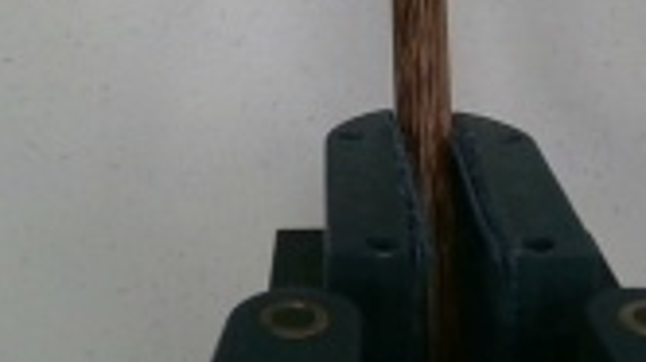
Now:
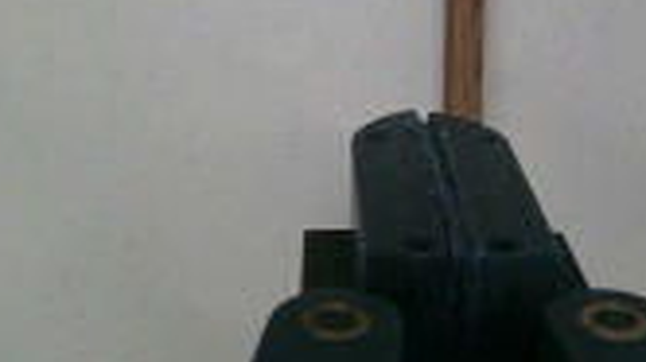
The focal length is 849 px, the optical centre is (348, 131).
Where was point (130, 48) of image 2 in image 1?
[130, 125]
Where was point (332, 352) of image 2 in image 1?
on the gripper
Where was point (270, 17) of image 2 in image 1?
[285, 99]
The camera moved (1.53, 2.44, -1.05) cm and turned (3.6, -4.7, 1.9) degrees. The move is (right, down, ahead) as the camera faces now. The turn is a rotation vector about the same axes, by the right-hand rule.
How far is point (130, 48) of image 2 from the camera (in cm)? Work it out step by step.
Match in image 1: (130, 125)
Lens distortion: small
With the camera's turn undone = (130, 125) rotated by (-3.6, 4.7, -1.9) degrees = (203, 184)
Disparity in y = 184 − 48 = 136 px
Pixels from centre = 184 − 131 = 53 px
Depth = (focal length × move down − pixels from centre × move ahead) / disparity = (849 × 2.44 − 53 × (-1.05)) / 136 = (2071.56 − (-55.65)) / 136 = 2127.21 / 136 = 15.6 cm
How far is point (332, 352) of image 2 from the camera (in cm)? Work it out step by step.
Match in image 1: it moves with the camera, so can't triangulate
Depth by eye ≈ 6.5 cm
